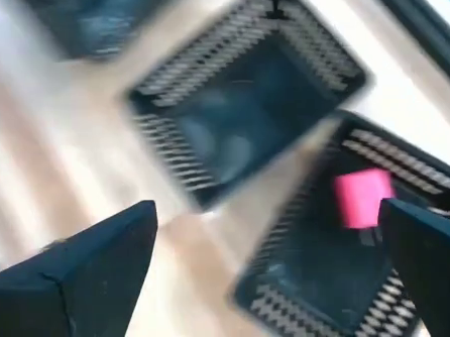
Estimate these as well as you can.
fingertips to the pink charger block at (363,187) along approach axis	11.5 centimeters
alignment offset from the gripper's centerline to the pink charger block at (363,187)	7.5 centimeters to the right and 4.8 centimeters down
